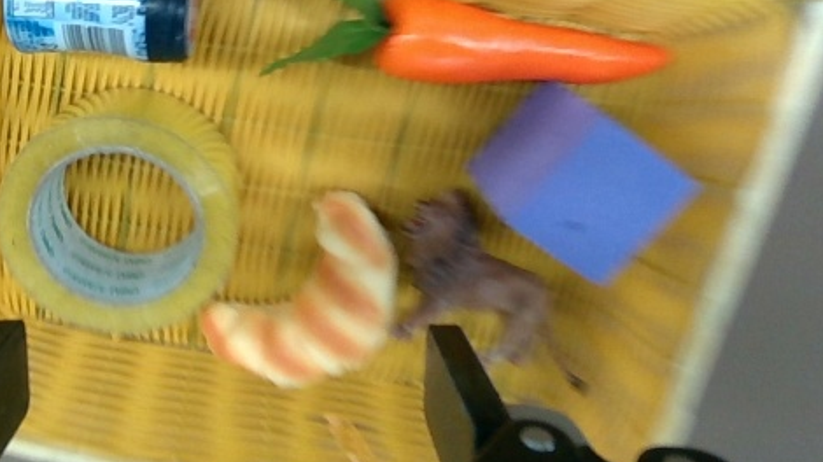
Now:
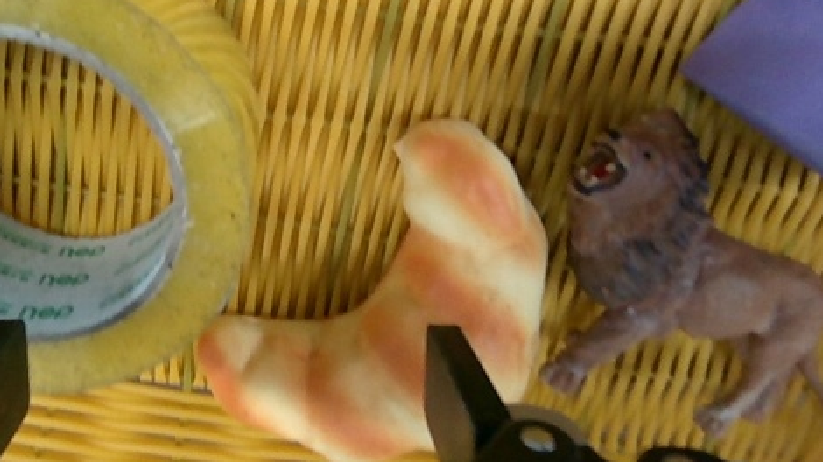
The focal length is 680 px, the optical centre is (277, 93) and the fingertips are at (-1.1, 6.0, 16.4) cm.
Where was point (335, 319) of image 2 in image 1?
[280, 303]
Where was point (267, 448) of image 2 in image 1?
[239, 381]
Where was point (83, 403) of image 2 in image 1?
[131, 354]
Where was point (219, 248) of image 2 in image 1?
[220, 258]
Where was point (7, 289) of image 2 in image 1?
[101, 279]
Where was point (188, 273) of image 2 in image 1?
[204, 271]
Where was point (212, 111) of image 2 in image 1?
[217, 186]
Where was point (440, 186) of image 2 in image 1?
[337, 228]
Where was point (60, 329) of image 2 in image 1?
[133, 300]
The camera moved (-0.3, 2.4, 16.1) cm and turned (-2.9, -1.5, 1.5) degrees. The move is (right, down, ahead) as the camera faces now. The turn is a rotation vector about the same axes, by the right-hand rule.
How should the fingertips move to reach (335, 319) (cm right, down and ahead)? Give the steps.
Match in image 1: (280, 303)
Lens distortion: small
Without the rotation = (280, 303) rotated by (2.9, 1.5, -1.5) degrees = (303, 266)
Disparity in y = 266 - 319 = -53 px
Pixels from centre = 266 - 93 = 173 px
Depth = (focal length * move down - pixels from centre * move ahead) / disparity = (680 * 2.4 - 173 * 16.1) / (-53) = (1632 - 2785.3) / (-53) = -1153.3 / (-53) = 21.8 cm
Right of the camera = (x - centre x) * depth / focal length = (335 - 277) * 21.8 / 680 = 1.9 cm
Down from the camera = (y - centre y) * depth / focal length = (319 - 93) * 21.8 / 680 = 7.2 cm
From the fingertips = (right, down, depth) - fingertips = (1.9, 7.2, 21.8) - (-1.1, 6.0, 16.4) = (3.0, 1.2, 5.4) cm
Between the fingers? no
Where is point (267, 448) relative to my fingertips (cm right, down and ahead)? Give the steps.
Match in image 1: (239, 381)
Lens distortion: small
Without the rotation = (239, 381) rotated by (2.9, 1.5, -1.5) degrees = (264, 342)
Disparity in y = 342 - 448 = -106 px
Pixels from centre = 342 - 93 = 249 px
Depth = (focal length * move down - pixels from centre * move ahead) / disparity = (680 * 2.4 - 249 * 16.1) / (-106) = (1632 - 4008.9) / (-106) = -2376.9 / (-106) = 22.4 cm
Right of the camera ~ -0.3 cm
Down from the camera ~ 11.8 cm
From the fingertips = (right, down, depth) - fingertips = (-0.3, 11.8, 22.4) - (-1.1, 6.0, 16.4) = (0.8, 5.8, 6.0) cm
Between the fingers? no
